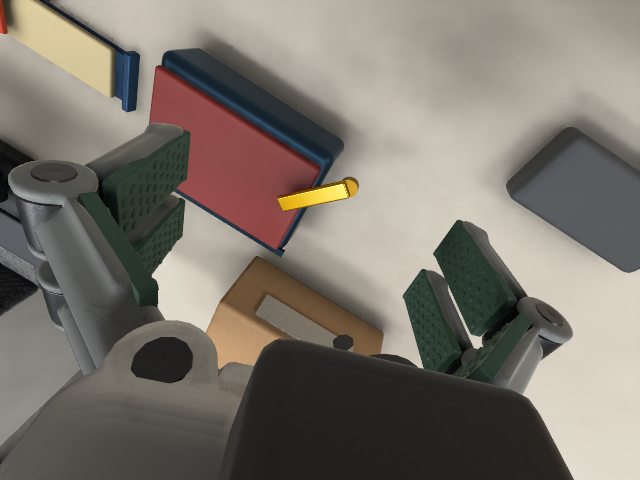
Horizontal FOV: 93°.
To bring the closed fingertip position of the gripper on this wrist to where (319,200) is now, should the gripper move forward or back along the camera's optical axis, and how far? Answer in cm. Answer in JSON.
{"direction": "forward", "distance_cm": 9.7}

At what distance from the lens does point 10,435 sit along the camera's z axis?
1727 millimetres

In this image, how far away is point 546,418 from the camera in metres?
0.404

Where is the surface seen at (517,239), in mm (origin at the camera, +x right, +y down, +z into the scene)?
(183, 0, 283)

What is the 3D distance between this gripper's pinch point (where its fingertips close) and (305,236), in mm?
221

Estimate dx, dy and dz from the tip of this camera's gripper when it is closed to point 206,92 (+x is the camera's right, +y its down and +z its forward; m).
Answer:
(-0.088, -0.111, 0.105)

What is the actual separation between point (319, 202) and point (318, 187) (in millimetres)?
12

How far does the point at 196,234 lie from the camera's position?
1.347 ft

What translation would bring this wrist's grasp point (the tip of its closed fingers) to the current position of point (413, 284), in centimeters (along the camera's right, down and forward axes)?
(4.9, 2.8, 1.5)

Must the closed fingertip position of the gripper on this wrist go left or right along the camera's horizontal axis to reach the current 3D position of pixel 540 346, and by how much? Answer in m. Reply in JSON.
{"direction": "right", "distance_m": 0.066}

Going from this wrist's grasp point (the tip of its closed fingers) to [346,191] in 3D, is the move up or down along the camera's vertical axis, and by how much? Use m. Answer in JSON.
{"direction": "up", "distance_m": 0.030}

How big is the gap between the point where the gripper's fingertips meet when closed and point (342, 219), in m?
0.194

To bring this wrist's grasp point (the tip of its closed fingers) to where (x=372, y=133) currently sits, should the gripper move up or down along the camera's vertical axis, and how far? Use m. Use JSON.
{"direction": "up", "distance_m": 0.088}

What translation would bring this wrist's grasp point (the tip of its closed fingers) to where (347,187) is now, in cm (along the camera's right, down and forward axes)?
(2.2, -3.3, 8.7)

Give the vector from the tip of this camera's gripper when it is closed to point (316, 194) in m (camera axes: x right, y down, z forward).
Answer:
(0.000, -0.029, 0.095)

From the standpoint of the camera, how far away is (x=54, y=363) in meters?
2.021

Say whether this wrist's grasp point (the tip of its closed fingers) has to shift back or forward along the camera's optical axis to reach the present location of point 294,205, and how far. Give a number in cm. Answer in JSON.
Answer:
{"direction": "forward", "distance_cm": 10.7}

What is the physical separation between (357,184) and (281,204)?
6.4 cm

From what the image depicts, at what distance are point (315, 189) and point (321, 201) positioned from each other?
10mm

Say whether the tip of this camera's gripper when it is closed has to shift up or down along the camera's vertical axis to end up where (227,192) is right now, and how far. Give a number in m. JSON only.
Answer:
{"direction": "up", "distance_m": 0.038}
